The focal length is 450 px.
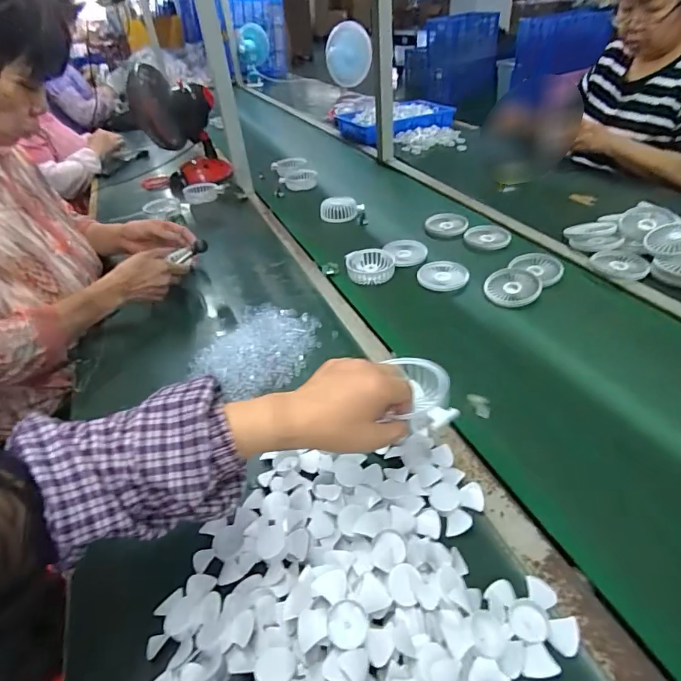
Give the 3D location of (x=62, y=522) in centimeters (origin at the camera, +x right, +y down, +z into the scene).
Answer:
(-18.6, 12.2, 29.9)

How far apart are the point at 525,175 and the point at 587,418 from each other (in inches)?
33.64

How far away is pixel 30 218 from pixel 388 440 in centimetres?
72.4

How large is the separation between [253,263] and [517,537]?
0.710 m

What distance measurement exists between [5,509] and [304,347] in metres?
0.438

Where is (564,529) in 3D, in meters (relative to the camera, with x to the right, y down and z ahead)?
(0.277, 0.234, 0.553)

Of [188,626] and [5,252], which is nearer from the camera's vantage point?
[188,626]

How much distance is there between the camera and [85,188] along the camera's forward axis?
63.19 inches

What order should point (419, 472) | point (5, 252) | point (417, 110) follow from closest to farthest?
point (419, 472), point (5, 252), point (417, 110)

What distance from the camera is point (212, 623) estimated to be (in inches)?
14.84

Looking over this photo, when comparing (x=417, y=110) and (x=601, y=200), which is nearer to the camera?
(x=601, y=200)

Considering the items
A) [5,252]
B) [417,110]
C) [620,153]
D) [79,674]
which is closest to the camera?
[79,674]

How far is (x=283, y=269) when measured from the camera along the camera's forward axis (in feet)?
2.924

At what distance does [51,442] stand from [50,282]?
513 mm

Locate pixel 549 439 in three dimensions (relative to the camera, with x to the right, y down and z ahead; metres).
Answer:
(0.290, 0.137, 0.620)

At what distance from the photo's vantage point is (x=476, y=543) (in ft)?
1.385

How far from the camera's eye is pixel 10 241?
699 mm

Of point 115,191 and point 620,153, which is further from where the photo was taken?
point 115,191

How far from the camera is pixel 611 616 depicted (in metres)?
0.378

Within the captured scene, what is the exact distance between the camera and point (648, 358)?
632mm

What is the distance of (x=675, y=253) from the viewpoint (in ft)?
2.446

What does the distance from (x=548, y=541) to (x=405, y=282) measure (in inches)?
20.31

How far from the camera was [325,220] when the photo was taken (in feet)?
3.623
